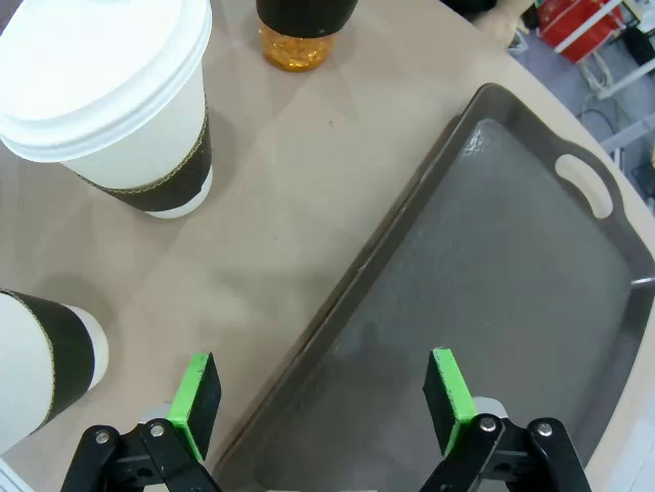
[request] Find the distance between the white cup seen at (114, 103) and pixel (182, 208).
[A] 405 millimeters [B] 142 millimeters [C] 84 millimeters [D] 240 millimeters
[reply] B
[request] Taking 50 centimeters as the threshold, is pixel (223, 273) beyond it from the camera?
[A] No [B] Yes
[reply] A
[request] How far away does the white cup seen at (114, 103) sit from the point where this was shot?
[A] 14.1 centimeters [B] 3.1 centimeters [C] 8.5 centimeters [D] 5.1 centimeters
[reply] C
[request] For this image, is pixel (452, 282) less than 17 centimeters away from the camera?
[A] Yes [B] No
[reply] B
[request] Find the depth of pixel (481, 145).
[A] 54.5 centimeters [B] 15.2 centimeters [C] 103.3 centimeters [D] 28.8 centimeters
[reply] D
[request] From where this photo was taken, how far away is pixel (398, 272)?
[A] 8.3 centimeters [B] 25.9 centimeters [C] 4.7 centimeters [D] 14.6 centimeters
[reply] B
